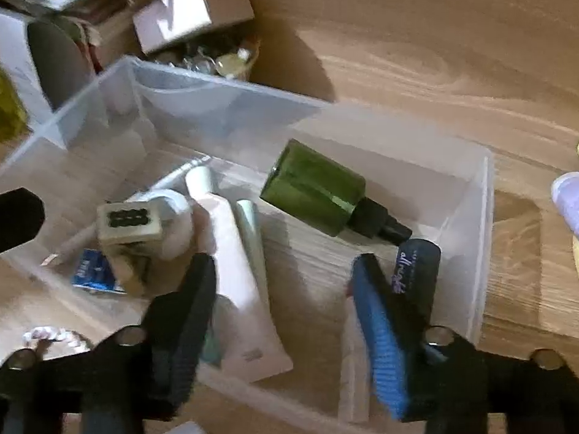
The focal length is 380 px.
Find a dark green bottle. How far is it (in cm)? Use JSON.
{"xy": [310, 186], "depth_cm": 21.4}
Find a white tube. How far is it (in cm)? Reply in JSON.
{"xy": [245, 330], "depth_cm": 17.1}
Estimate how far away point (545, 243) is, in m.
0.227
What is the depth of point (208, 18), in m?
0.250
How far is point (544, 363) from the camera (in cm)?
6.1
